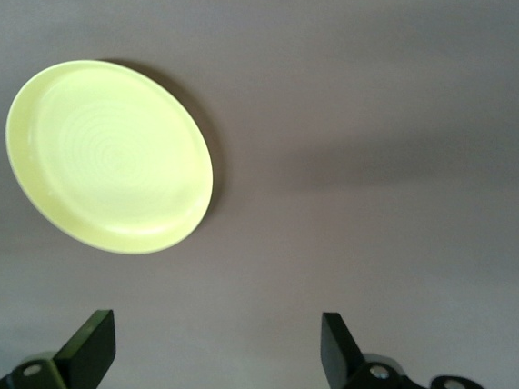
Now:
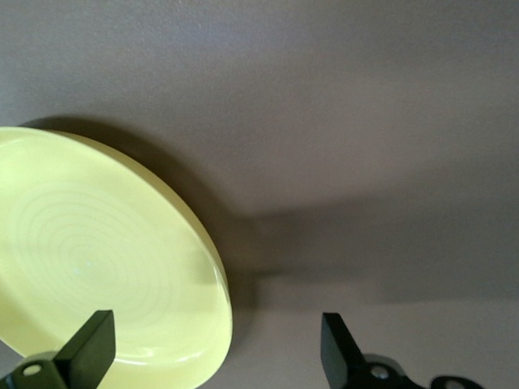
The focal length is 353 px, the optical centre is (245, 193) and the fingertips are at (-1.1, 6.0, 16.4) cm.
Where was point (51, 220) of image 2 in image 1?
[95, 126]
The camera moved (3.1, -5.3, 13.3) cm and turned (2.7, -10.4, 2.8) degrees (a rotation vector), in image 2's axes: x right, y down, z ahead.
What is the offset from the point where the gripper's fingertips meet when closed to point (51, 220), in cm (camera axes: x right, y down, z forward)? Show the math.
In image 1: (95, 126)
Lens distortion: small
Without the rotation = (95, 126) rotated by (-2.7, 10.4, -2.8) degrees = (164, 152)
Parallax in x = 164 − 51 = 113 px
Pixels from centre = 164 − 245 = -81 px
Depth = (focal length × move right − pixels from centre × move ahead) / parallax = (353 × 3.1 − (-81) × 13.3) / 113 = (1094.3 − (-1077.3)) / 113 = 2171.6 / 113 = 19.2 cm
Right of the camera = (x − centre x) × depth / focal length = (51 − 245) × 19.2 / 353 = -10.6 cm
Down from the camera = (y − centre y) × depth / focal length = (220 − 193) × 19.2 / 353 = 1.5 cm
Offset = (right, down, depth) − fingertips = (-10.6, 1.5, 19.2) − (-1.1, 6.0, 16.4) = (-9.5, -4.5, 2.8) cm
Would the fingertips close on that exact spot? no
